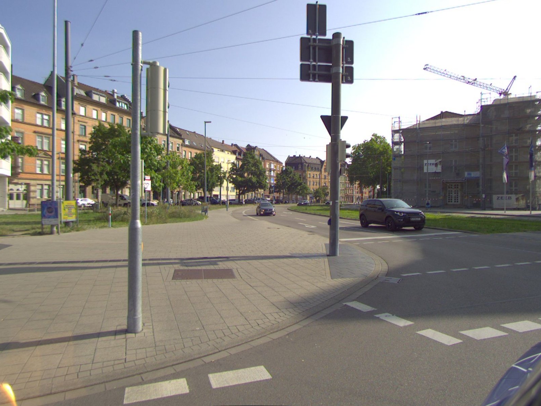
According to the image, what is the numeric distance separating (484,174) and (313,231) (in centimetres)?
4297

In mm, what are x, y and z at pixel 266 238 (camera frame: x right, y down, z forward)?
(-152, 1287, 12858)

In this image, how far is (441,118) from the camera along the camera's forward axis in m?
53.2

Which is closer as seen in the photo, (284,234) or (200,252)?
(200,252)

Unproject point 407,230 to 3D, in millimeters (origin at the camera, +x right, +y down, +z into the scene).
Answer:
(6925, 1326, 17468)

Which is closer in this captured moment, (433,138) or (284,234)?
(284,234)

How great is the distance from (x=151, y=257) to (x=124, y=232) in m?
6.07

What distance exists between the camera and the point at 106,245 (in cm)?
999

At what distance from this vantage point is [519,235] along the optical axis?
1408 cm

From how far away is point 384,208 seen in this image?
18834 mm

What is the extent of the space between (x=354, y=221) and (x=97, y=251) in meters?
18.8

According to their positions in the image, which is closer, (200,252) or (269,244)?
(200,252)

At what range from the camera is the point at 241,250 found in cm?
980

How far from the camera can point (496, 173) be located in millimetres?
50391

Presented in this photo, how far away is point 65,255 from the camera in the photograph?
809cm

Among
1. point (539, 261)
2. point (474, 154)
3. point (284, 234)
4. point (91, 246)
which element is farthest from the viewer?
point (474, 154)

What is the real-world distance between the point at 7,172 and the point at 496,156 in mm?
63651

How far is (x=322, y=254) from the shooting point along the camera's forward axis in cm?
950

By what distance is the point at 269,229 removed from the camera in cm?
1681

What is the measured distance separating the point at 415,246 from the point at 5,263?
11.8m

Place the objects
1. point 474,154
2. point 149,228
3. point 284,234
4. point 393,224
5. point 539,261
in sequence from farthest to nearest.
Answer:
point 474,154 > point 393,224 > point 149,228 > point 284,234 > point 539,261

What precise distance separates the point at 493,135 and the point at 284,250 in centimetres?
5413

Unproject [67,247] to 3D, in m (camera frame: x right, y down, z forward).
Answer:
(-5.85, 1.24, 9.41)
